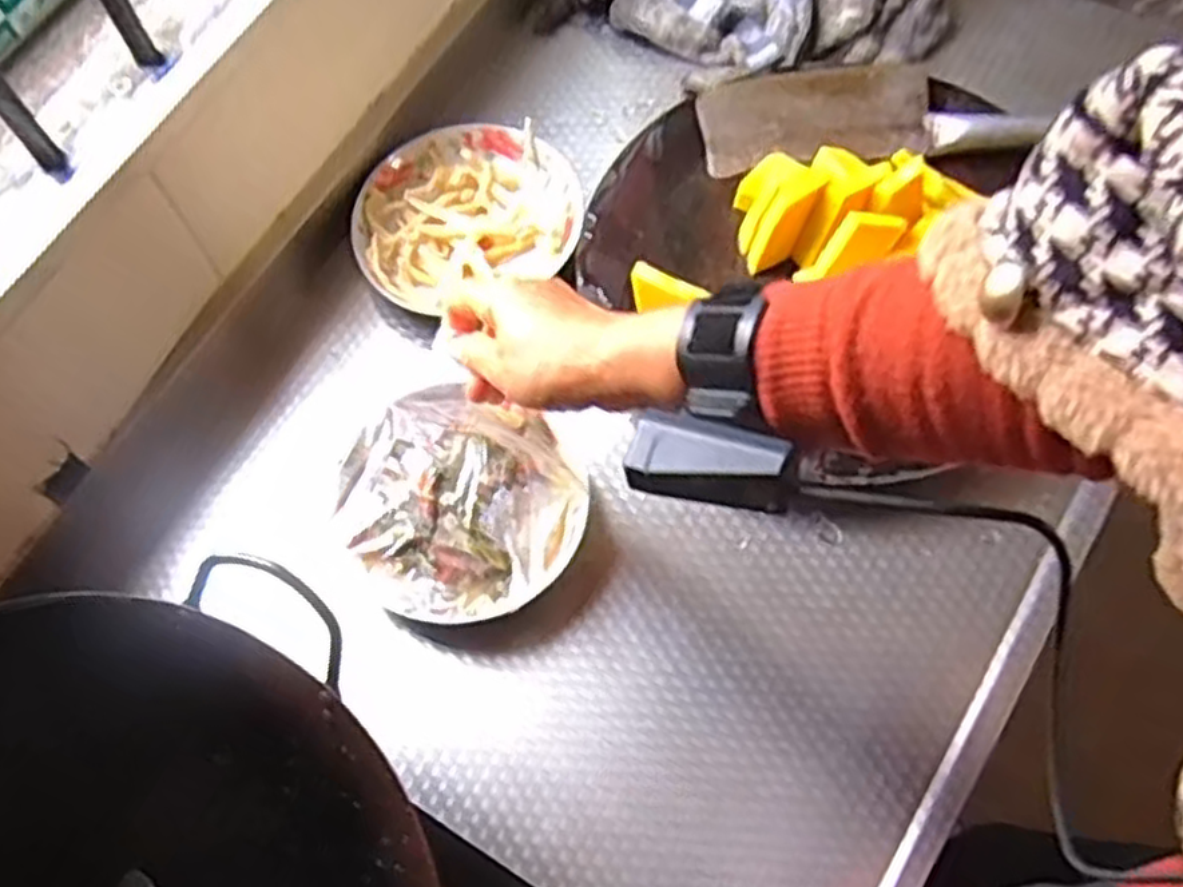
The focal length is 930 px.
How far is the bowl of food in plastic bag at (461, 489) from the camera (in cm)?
61.3
